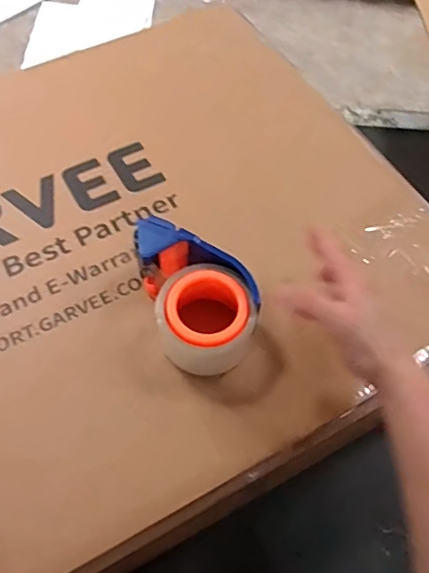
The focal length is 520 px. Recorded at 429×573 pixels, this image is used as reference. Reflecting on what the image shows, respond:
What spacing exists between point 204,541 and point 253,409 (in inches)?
7.56

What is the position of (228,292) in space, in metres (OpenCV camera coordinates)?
(0.012, 0.006, 0.463)

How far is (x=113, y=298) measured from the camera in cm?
52.6

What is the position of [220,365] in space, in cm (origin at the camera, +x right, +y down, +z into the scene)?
(0.5, 7.5, 49.3)

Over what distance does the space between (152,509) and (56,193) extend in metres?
0.359

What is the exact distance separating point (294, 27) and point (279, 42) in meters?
0.191

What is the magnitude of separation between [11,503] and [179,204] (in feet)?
1.148

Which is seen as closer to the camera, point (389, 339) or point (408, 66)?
point (389, 339)

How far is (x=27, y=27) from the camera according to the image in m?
2.321

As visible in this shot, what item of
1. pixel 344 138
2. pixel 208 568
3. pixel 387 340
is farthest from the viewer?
pixel 344 138

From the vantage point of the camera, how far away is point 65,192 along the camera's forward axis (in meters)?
0.594

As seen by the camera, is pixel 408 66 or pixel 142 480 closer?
pixel 142 480

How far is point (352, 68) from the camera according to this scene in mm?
2192

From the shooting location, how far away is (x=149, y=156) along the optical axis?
0.631 meters

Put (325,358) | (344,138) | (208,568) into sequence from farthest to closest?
(344,138) → (208,568) → (325,358)

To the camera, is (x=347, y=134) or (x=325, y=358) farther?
(x=347, y=134)

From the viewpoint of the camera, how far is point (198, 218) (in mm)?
592

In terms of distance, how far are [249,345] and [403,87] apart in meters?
1.936

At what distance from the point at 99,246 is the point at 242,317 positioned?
19.3 centimetres

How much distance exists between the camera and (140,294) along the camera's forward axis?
531 millimetres

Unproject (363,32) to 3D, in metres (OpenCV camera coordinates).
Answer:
(0.653, -1.121, 2.374)

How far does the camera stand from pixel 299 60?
87.07 inches

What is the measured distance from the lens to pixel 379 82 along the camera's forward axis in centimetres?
214.4
